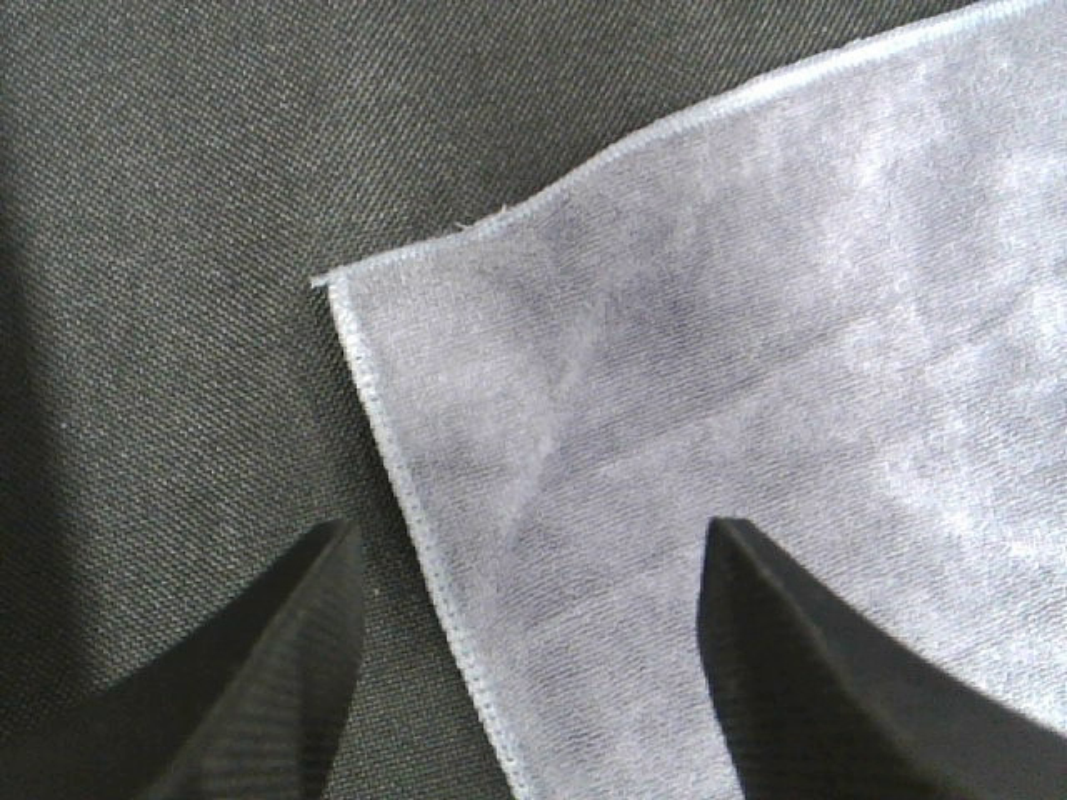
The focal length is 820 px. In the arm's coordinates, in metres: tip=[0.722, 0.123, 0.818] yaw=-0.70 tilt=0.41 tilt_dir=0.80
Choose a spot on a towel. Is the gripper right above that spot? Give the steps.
Towel: at (751, 369)
Spot straight below the gripper: (512, 505)
Offset right in the picture ≈ 0.061 m
Offset up in the picture ≈ 0.035 m
Picture right, in the arm's axes = (cos(yaw), sin(yaw)) = (cos(-0.70), sin(-0.70)) = (0.765, -0.644)
Picture up, in the arm's axes = (-sin(yaw), cos(yaw)) = (0.644, 0.765)
Move = offset right * picture right + offset up * picture up = 0.061 * (0.765, -0.644) + 0.035 * (0.644, 0.765) = (0.069, -0.013) m
New position = tip + move = (0.722, 0.123) + (0.069, -0.013) = (0.791, 0.110) m
Length of the move = sqrt(0.069^2 + (-0.013)^2) = 0.070 m
Lined up (within 0.02 m)? 0.070 >= 0.02, so no
